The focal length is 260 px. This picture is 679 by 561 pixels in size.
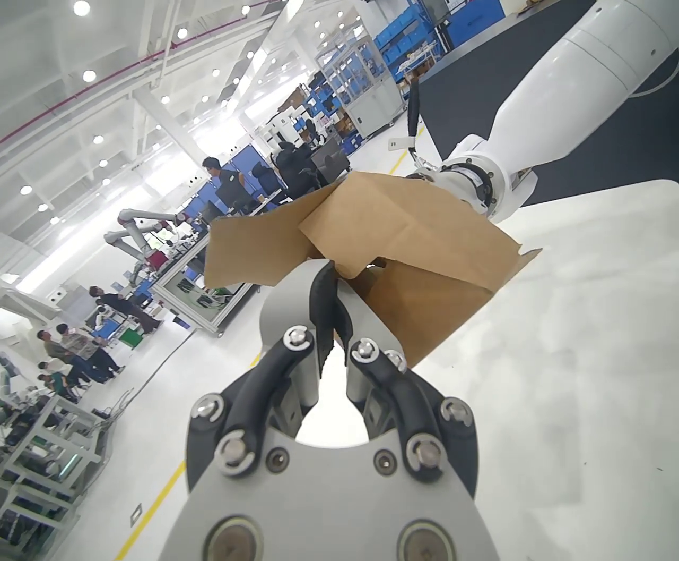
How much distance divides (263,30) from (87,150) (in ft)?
15.703

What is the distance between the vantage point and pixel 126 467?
2.145m

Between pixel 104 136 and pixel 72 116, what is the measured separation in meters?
0.965

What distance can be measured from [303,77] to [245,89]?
1.539 metres

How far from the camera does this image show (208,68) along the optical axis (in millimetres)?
5538

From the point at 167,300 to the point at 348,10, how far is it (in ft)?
24.741

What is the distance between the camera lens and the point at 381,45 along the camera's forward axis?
16.713ft

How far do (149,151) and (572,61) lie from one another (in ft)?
25.259

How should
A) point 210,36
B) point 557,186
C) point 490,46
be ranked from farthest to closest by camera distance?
point 210,36
point 557,186
point 490,46

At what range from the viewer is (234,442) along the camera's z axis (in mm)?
58

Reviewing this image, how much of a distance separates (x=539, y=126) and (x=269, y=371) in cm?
31.8

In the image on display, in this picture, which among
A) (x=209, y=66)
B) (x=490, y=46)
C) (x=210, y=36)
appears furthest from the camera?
(x=209, y=66)

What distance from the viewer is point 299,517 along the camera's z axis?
0.048 metres

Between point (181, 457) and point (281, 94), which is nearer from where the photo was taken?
point (181, 457)

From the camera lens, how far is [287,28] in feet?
18.649

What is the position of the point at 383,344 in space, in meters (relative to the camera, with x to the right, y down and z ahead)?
(0.019, 0.022, 0.092)

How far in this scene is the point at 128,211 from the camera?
2.623 meters

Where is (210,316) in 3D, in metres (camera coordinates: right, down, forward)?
(-1.380, 0.385, 2.868)

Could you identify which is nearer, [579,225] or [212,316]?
[579,225]

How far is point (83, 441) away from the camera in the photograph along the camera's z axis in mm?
2554

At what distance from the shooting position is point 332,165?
438.5cm

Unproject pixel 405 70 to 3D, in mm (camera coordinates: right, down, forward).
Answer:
(1598, -4555, 5197)

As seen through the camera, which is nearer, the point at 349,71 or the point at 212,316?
the point at 212,316
